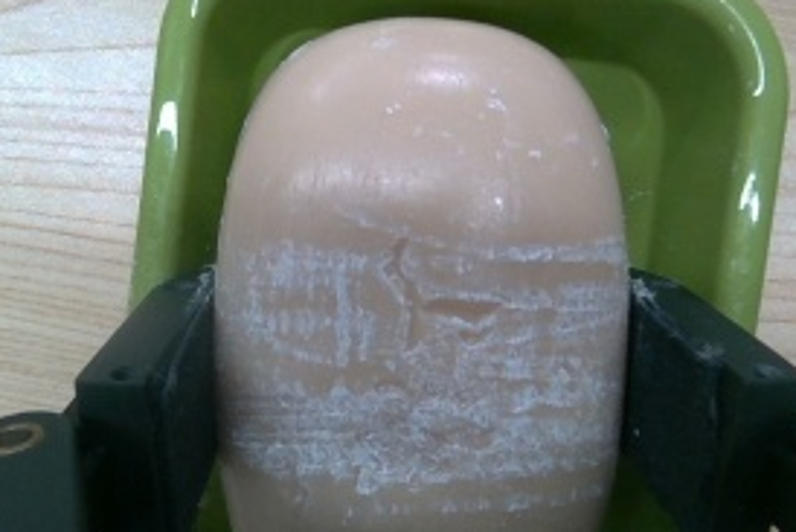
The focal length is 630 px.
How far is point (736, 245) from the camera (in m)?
0.09
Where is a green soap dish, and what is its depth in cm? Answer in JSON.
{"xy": [660, 36], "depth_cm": 9.3}
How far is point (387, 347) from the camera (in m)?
0.07
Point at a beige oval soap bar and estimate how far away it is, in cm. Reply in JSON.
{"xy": [422, 300], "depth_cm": 7.2}
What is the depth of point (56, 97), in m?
0.13
